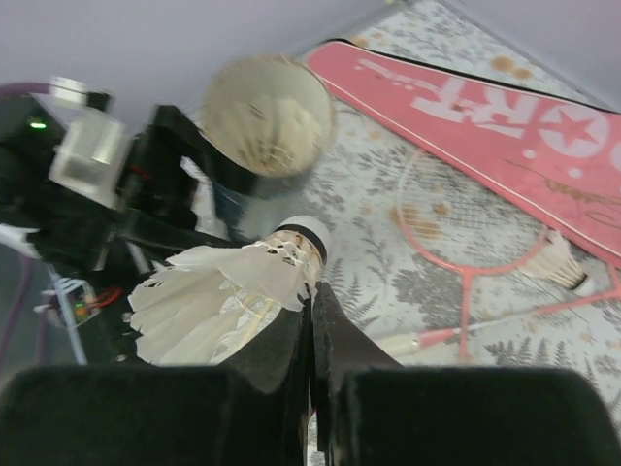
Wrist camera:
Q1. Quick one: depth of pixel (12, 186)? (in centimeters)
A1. ~35.3cm.

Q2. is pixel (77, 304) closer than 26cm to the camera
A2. Nope.

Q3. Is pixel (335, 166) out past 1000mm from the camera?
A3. Nope.

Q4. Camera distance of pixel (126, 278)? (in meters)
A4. ~0.590m.

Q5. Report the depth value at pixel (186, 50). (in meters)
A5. ~0.764m.

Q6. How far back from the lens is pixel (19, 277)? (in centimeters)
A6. ~63.9cm.

